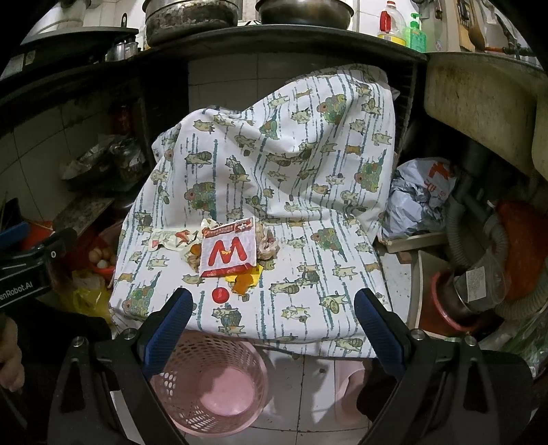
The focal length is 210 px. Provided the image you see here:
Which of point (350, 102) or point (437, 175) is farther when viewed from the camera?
point (437, 175)

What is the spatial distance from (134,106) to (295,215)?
638mm

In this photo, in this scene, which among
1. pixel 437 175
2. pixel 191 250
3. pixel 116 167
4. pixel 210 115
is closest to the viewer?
pixel 210 115

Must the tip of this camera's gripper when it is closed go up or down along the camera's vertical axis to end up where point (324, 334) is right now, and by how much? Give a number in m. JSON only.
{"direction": "down", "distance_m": 0.132}

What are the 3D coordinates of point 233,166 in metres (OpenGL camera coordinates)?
(-0.079, 0.126, -0.397)

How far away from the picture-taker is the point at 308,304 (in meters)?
0.338

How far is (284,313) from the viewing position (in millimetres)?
325

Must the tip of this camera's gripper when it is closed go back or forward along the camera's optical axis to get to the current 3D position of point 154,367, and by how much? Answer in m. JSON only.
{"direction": "back", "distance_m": 0.068}

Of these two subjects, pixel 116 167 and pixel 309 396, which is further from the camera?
pixel 116 167

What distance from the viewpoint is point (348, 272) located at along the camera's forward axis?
1.293ft

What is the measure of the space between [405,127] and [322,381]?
745 millimetres

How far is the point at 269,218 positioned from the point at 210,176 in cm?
18.1

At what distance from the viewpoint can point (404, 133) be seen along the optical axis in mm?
436

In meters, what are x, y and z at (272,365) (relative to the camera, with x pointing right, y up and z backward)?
(-0.005, -0.401, -0.536)

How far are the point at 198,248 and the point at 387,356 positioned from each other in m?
0.401

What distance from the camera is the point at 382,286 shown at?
1.194 ft

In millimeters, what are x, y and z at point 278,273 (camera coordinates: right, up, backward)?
(9, -81, -391)

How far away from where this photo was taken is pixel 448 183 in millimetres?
428

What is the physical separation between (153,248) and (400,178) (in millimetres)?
695

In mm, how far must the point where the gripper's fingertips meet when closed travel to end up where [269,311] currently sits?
220

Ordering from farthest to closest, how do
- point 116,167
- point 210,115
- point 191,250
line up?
point 116,167 > point 191,250 > point 210,115

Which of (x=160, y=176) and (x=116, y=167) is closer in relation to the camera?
(x=160, y=176)

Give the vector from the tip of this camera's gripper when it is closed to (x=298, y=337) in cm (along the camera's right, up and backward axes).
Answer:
(3.9, -13.4, -17.6)

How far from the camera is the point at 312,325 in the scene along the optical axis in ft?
1.010

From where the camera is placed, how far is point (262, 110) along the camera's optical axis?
0.436 metres

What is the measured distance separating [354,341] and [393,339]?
33.0 centimetres

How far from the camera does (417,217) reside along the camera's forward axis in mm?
522
